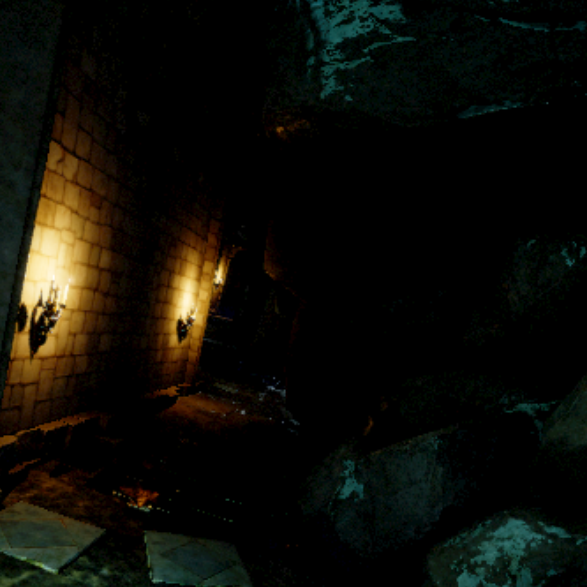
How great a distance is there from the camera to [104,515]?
6418mm

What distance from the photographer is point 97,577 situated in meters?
4.90

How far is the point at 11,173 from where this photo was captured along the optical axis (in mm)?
5631

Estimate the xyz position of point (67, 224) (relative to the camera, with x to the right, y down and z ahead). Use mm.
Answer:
(-3037, -844, 7580)

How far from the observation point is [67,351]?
8017 mm

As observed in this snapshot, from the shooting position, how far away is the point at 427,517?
5861mm

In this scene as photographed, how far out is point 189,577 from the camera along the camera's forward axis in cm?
531

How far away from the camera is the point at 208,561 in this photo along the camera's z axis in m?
5.78

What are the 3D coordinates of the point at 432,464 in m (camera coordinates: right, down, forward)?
(1.50, 1.91, 6.03)

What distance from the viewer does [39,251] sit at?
698 cm

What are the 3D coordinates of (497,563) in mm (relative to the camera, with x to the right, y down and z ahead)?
(1933, 2592, 5151)

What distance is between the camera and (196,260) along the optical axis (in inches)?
542

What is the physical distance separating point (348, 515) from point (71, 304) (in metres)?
4.81
